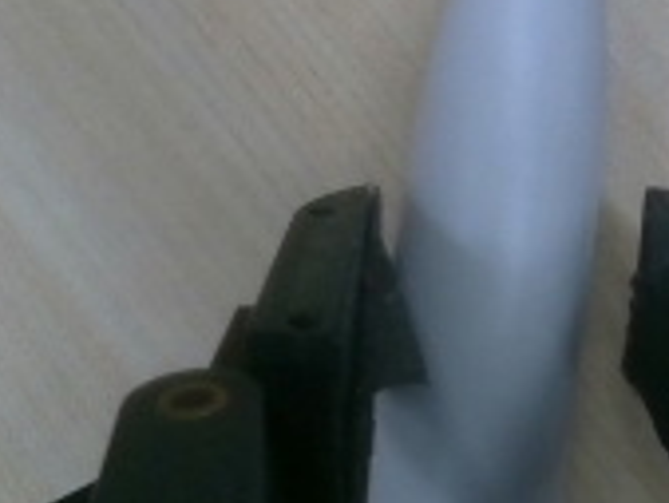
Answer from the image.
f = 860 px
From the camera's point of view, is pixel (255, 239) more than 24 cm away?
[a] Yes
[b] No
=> [b] No
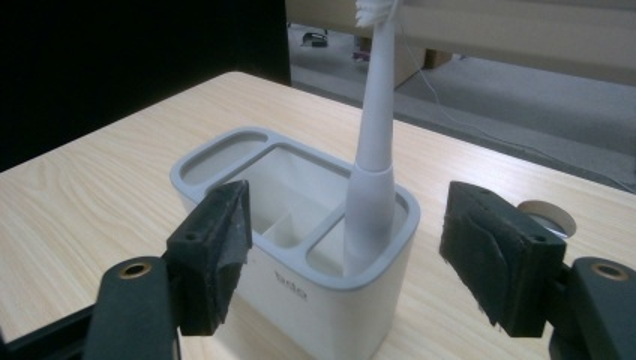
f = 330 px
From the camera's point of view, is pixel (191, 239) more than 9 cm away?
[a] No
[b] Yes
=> [a] No
